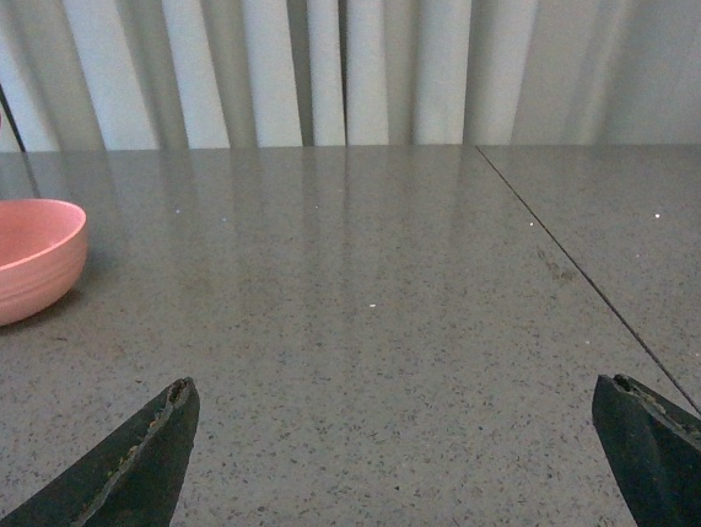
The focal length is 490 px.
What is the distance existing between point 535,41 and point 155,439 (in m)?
0.76

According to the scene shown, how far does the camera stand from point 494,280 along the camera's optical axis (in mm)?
388

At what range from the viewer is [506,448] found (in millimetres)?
242

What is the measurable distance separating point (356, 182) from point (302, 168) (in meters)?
0.09

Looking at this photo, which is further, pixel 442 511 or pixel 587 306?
pixel 587 306

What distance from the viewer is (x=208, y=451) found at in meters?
0.24

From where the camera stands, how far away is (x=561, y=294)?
370 millimetres

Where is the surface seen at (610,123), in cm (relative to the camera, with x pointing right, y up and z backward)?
(40.1, 21.6, -76.2)

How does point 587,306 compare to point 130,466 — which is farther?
point 587,306

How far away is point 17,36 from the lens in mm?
660

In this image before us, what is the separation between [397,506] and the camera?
214 mm

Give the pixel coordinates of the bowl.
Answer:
[4, 267]

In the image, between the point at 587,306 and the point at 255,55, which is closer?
the point at 587,306

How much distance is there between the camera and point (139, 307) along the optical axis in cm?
35.4

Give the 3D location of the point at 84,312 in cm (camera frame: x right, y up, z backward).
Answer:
(-19.3, -3.5, -34.7)

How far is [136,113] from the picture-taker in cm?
70.6

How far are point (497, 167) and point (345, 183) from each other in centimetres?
20.5

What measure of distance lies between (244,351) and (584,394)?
8.04 inches
